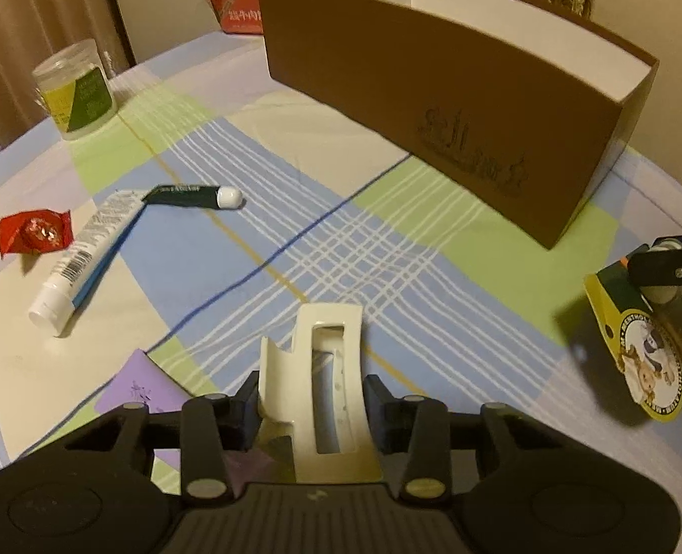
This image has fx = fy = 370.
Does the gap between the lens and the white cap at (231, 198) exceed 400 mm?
no

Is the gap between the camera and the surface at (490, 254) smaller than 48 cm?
yes

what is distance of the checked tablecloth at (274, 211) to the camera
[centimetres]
24.9 cm

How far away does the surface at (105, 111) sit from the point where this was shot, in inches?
13.2 in

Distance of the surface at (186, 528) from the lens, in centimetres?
4.6 cm

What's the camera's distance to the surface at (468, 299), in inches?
8.1 in

